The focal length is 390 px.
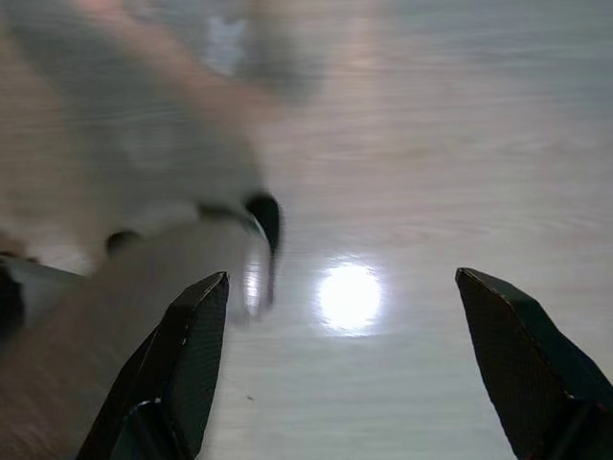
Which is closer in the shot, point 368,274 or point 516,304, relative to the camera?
point 516,304

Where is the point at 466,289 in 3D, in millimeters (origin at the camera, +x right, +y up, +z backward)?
(44, -18, -106)

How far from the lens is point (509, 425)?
84mm

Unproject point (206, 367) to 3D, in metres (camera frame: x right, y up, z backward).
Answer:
(-0.023, -0.032, -0.088)

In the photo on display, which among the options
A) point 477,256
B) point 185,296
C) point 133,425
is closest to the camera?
point 133,425

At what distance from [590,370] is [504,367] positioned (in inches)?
0.74

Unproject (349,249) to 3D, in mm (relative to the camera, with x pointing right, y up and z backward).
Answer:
(67, -40, -629)

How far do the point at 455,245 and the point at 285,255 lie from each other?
27.2cm

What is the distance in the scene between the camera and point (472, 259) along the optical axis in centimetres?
61.7

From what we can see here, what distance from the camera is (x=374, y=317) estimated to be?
0.638m

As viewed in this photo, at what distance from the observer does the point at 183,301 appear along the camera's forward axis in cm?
9.0

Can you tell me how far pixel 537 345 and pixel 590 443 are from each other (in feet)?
0.065

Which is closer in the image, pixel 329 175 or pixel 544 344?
pixel 544 344

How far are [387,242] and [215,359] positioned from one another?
0.552m

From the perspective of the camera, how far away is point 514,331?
8.2 cm

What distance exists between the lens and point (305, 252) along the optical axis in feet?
2.060

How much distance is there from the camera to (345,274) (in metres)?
0.629

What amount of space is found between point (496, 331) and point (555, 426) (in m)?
0.024

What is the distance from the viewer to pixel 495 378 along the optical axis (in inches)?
3.53

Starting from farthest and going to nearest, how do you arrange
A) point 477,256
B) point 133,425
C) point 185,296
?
point 477,256, point 185,296, point 133,425

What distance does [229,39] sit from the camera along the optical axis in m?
0.584

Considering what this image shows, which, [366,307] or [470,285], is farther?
[366,307]

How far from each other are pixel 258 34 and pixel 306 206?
271 millimetres
